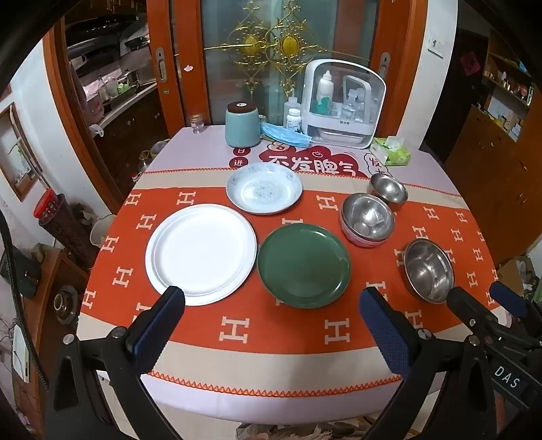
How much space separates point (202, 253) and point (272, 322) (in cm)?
18.7

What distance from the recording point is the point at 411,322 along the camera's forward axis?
31.1 centimetres

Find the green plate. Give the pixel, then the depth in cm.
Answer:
(304,264), 38.4 cm

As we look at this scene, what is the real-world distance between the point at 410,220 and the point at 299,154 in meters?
0.384

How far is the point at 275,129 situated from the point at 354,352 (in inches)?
25.39

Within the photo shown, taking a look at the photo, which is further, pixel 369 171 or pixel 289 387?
pixel 369 171

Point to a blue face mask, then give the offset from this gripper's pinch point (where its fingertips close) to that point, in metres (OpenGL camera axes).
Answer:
[286,135], offset (0.056, 0.340, -0.495)

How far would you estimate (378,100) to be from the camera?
50.5 centimetres

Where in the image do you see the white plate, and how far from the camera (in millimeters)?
[201, 252], 394 millimeters

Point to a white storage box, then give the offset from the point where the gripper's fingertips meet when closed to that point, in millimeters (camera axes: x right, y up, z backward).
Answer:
(342, 105), offset (241, 445, -437)

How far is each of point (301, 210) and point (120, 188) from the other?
4.620ft

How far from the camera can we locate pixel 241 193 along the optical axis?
48.9 centimetres

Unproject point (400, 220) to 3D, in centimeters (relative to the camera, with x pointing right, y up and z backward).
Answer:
(34.1, 2.3, -46.5)

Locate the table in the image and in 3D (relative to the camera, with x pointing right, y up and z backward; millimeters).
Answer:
(271,402), at (2, -267, -238)

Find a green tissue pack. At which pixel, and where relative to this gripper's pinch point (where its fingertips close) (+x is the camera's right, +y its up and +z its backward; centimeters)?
[391, 150], offset (40.7, 29.8, -44.6)

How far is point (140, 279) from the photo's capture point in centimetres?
35.3

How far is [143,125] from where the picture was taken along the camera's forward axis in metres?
1.370

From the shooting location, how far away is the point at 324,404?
0.234 meters

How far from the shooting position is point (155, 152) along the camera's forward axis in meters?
1.396

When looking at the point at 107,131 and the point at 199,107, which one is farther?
the point at 107,131

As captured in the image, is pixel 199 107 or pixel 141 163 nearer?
pixel 199 107

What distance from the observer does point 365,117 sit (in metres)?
0.560

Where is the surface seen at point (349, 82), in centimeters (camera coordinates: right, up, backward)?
(26.0, 47.9, -51.9)
